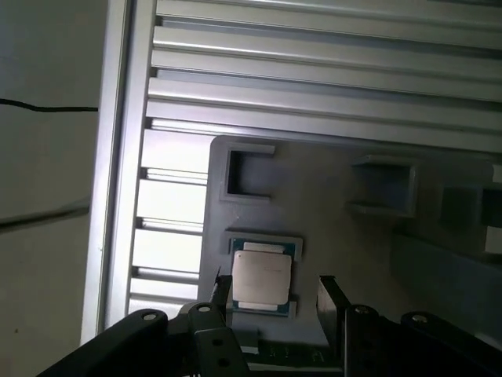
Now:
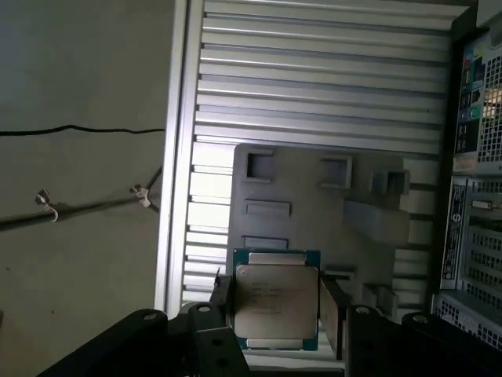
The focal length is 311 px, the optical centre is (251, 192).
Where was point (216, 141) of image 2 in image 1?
[183, 129]
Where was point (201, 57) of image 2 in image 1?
out of view
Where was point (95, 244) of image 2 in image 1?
[70, 253]
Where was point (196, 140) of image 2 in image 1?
[150, 128]
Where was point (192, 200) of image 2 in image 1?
[142, 225]
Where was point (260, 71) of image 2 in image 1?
[259, 14]
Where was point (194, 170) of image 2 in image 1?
[145, 176]
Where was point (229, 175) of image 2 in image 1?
[201, 185]
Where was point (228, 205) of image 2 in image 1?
[199, 234]
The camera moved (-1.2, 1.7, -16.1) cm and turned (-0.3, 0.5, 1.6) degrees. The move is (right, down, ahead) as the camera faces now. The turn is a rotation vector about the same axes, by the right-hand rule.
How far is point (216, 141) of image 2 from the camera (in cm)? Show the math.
Match in image 1: (183, 129)
Lens distortion: small
With the camera's turn undone = (183, 129) rotated by (0.3, -0.5, -1.6) degrees = (178, 129)
Shift in x = 178 - 216 = -38 px
Pixels from centre = 178 - 251 = -73 px
Depth = (focal length * move right - pixels from centre * move ahead) / shift = (311 * (-1.2) - (-73) * (-16.1)) / (-38) = (-373.2 - 1175.3) / (-38) = -1548.5 / (-38) = 40.8 cm
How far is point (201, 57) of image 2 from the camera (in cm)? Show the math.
Match in image 1: out of view, so can't triangulate
Depth by eye: about 40.0 cm
